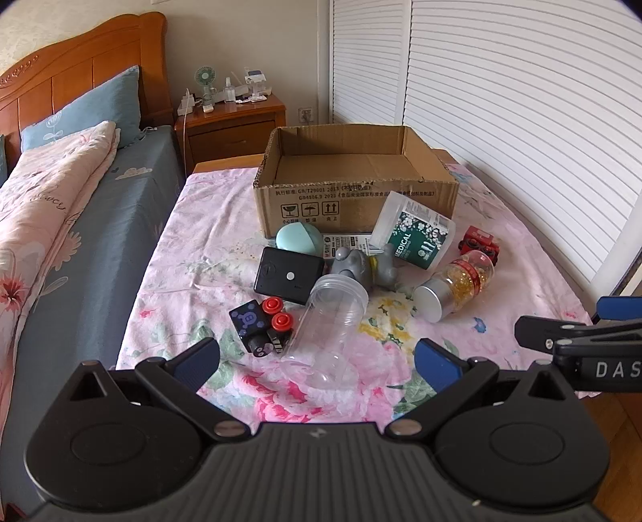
**Estimate how far from the lens the point at (546, 164) is.**
Around 0.434 m

**Estimate how far from the lens the point at (211, 193) is.**
Around 0.476 m

**Estimate how far from the lens the point at (97, 178) is.**
Around 0.746 m

**Estimate how far from the lens the point at (158, 385) is.**
Around 0.074 m

**Estimate how far from the lens the point at (97, 264) is.**
Around 0.487 m

**Estimate how far from the lens the point at (435, 107) is.**
Around 0.707 m

**How much distance lies between the point at (158, 385) and the point at (97, 178), point to point?**
Around 1.006 m

